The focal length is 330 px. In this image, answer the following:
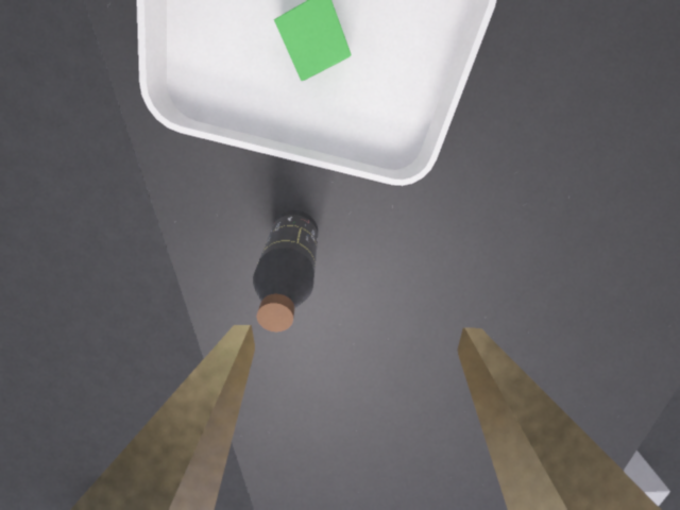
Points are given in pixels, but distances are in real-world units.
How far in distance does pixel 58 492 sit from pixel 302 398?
2310mm

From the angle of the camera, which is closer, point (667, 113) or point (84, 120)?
point (667, 113)

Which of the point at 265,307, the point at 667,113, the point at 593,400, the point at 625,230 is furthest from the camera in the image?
the point at 593,400

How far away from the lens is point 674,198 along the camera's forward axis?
41.1cm

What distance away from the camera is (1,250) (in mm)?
1146

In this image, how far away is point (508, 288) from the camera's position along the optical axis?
47.2cm

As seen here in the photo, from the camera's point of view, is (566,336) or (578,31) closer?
(578,31)

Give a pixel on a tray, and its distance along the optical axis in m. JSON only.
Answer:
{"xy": [325, 115], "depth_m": 0.355}

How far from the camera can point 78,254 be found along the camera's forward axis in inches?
45.66

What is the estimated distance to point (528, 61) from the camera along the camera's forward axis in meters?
0.337

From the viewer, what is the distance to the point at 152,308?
1279mm

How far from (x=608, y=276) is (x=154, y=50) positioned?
614mm

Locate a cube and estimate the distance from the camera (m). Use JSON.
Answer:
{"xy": [312, 37], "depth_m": 0.279}

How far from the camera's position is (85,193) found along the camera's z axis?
105.6cm

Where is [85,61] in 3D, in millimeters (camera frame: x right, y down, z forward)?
(-683, -521, 883)

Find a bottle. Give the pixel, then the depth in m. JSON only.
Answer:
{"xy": [286, 269], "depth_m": 0.297}

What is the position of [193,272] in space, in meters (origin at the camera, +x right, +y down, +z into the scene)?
(-0.199, 0.024, 0.449)

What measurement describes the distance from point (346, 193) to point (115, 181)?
0.974 m

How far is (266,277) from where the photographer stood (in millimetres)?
294

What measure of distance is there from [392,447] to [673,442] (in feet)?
6.982
